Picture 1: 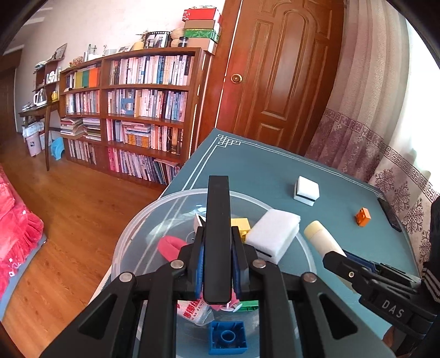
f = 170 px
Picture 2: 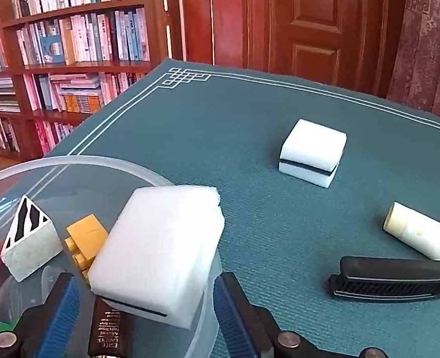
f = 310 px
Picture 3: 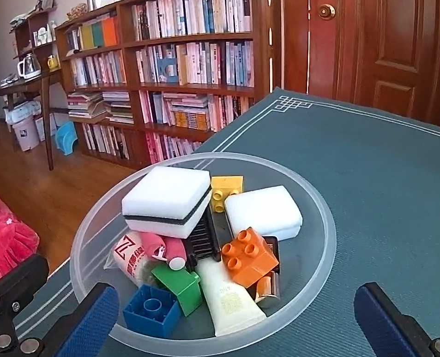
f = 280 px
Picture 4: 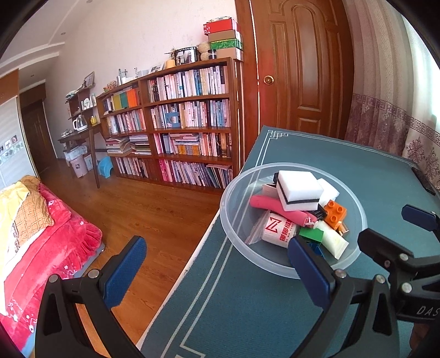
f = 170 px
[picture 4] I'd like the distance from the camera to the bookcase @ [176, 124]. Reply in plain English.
Depth: 130.3 cm.
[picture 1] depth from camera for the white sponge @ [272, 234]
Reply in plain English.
Its depth is about 18.2 cm.
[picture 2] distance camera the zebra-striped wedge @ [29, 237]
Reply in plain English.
15.7 cm, roughly.
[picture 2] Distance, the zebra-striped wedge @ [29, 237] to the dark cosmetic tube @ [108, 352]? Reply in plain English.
approx 8.8 cm
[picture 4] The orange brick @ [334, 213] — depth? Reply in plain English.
Maybe 18.8 cm.
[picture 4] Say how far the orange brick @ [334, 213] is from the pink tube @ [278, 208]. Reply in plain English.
The distance is about 8.5 cm.
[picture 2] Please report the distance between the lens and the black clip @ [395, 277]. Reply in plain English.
It's about 15.6 cm away.
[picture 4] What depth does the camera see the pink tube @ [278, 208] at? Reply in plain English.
Roughly 20.1 cm.
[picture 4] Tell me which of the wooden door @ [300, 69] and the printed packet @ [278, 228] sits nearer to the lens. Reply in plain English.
The printed packet, I think.
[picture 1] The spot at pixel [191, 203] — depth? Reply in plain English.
The spot at pixel [191, 203] sits about 23.0 cm away.
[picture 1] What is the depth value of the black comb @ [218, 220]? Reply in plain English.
Estimated at 10.8 cm.
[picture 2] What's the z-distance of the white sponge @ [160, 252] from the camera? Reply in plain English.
11.7 cm from the camera.
